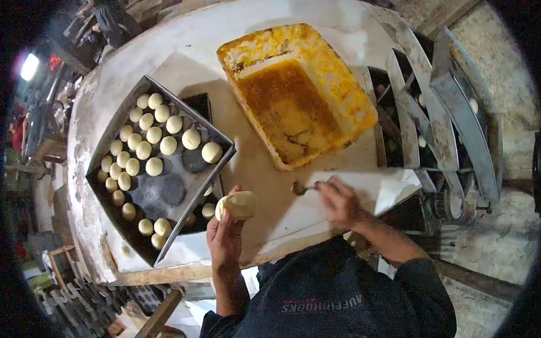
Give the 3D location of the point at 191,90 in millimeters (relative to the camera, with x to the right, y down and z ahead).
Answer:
(-265, -265, 509)

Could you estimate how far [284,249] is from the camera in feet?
1.653

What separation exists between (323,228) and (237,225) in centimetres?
31.2

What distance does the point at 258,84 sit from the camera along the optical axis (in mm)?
534

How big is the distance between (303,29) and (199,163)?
48.7cm

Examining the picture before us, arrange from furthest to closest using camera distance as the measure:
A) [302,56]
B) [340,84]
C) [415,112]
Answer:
1. [302,56]
2. [340,84]
3. [415,112]

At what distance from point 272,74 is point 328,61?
0.196m

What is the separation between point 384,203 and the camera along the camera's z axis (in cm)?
53.9

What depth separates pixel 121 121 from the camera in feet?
1.373

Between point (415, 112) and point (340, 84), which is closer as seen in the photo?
point (415, 112)

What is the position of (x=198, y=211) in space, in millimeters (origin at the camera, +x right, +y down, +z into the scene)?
(-209, 122, 473)

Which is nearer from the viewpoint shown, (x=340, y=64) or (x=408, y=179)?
(x=340, y=64)

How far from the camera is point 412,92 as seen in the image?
358 millimetres

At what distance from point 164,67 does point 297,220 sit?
0.795 metres

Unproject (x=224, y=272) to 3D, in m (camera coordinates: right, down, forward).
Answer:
(-0.096, 0.210, 0.309)

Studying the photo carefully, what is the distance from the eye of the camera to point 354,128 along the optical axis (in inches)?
18.12

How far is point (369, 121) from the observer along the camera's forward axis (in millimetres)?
393

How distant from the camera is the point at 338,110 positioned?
0.496 meters

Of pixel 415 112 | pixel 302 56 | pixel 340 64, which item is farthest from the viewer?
pixel 302 56

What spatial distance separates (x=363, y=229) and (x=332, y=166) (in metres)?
0.260

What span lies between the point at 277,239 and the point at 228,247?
23.7 centimetres

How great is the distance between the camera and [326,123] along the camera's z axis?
21.16 inches
